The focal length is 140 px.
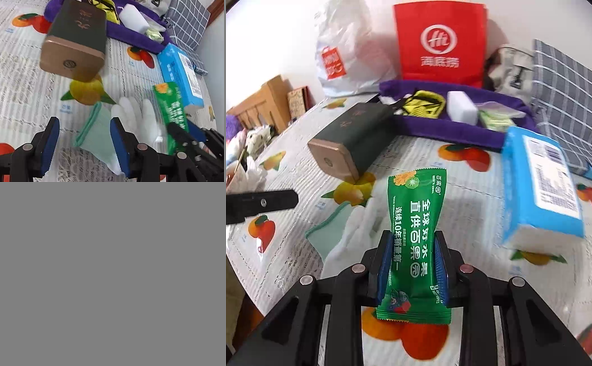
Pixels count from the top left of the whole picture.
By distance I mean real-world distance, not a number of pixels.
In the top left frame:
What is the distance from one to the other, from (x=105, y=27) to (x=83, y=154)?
0.18 metres

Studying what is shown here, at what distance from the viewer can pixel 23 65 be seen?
16.5cm

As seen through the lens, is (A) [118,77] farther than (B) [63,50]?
Yes

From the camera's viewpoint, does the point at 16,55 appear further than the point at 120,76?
No

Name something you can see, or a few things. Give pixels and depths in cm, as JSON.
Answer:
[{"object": "white glove", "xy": [134, 116], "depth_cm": 19.6}]

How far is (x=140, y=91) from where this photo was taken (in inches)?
10.34

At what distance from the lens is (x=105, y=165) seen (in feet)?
0.56

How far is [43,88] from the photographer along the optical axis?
0.554 feet

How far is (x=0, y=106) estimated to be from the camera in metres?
0.13

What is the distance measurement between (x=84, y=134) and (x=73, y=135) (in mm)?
14

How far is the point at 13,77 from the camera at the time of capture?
0.497ft

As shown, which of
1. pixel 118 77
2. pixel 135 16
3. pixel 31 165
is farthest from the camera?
pixel 135 16

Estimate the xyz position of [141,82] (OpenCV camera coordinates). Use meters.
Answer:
(0.060, -0.017, 0.276)

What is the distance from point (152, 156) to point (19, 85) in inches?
6.74

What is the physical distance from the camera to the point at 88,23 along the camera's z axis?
0.18 meters

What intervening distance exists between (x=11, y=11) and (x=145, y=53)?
1.053 feet

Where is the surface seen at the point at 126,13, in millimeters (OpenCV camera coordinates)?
(44, -195, 315)

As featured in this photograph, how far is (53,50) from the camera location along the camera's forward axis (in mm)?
146
